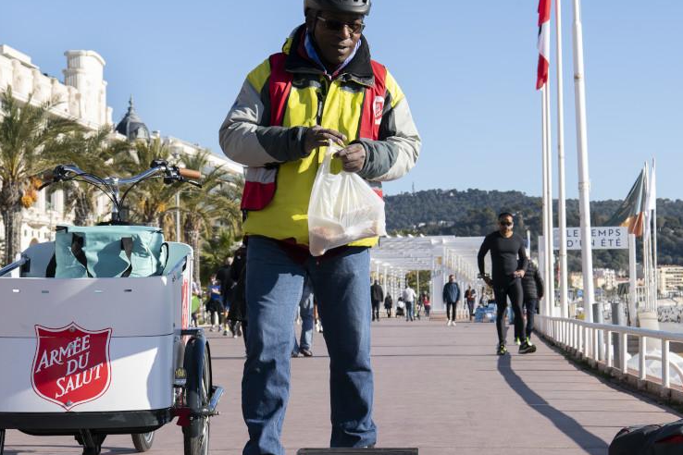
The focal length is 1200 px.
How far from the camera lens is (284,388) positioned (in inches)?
202

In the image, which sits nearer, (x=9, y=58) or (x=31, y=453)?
(x=31, y=453)

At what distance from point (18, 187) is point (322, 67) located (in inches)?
1222

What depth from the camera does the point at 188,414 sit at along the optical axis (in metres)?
5.42

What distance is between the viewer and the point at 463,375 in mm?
13578

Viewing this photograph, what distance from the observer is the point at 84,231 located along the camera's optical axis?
5876mm

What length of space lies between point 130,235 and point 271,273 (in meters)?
1.08

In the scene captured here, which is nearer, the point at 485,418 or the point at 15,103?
the point at 485,418

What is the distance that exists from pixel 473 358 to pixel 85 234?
11968 millimetres

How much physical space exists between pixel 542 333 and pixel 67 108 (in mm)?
56508

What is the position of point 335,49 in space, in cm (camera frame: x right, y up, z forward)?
(-3, 77, 517)

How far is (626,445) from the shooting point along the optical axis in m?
4.29

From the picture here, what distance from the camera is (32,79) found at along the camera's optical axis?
241 feet

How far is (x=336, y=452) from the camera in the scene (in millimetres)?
4087

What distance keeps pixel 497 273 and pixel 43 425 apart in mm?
11648

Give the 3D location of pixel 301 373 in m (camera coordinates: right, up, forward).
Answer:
(-0.47, -1.72, 14.06)

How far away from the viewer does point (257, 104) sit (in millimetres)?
5286

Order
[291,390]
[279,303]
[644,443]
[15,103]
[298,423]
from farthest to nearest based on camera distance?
[15,103] > [291,390] > [298,423] > [279,303] > [644,443]

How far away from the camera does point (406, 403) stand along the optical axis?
32.7 feet

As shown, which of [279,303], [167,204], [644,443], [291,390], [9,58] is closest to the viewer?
[644,443]

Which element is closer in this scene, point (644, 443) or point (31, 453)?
point (644, 443)

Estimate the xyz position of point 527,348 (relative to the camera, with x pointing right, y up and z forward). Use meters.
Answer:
(2.83, -1.83, 18.10)

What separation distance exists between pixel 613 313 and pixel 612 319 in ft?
1.66
